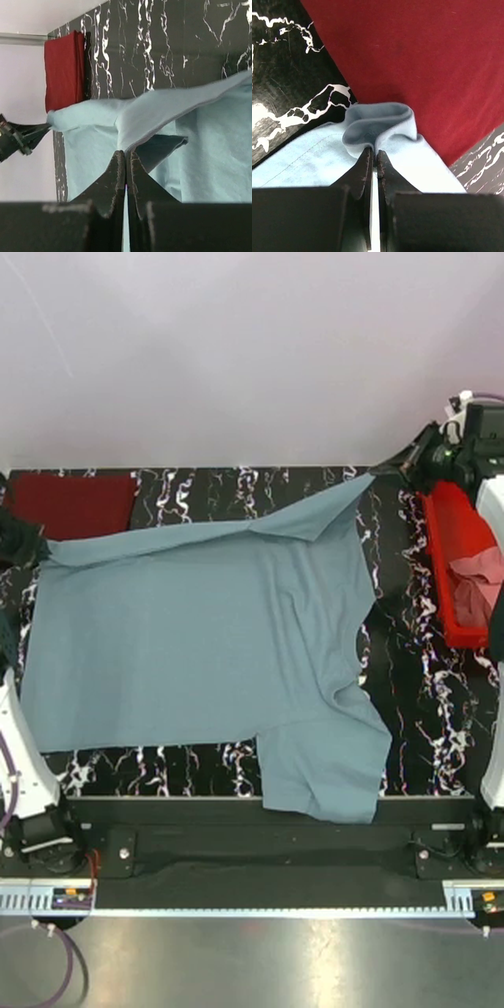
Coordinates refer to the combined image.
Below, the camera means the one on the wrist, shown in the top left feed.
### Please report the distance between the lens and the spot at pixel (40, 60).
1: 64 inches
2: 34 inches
2

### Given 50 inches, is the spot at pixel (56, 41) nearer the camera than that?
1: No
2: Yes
2

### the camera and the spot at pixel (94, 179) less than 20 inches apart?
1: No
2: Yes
1

